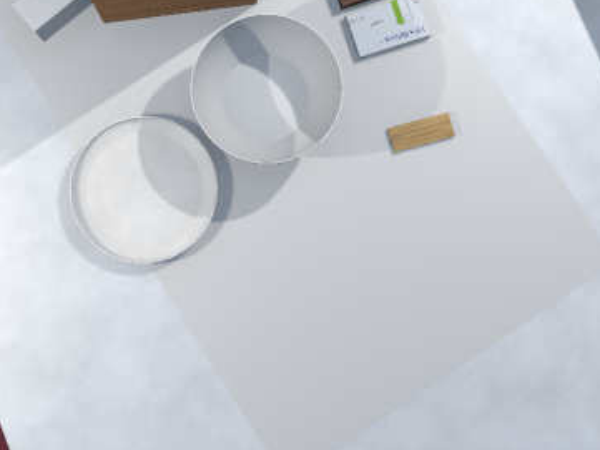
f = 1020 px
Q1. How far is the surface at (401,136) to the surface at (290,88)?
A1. 13.1 cm

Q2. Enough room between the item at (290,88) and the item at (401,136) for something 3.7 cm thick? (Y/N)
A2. Y

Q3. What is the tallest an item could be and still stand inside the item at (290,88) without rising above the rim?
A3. 6.2 cm

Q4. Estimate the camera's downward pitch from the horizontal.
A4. 86°

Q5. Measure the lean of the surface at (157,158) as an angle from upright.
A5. 90°

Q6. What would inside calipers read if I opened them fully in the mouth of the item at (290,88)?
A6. 15.4 cm

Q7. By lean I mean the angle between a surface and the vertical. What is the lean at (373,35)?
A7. 90°

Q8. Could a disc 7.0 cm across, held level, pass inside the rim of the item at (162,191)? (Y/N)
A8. Y

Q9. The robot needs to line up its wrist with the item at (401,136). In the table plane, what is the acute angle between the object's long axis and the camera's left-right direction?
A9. 15°

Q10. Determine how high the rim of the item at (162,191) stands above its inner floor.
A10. 1.2 cm

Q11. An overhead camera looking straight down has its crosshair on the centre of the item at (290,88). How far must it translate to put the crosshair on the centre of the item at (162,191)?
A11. 16.3 cm

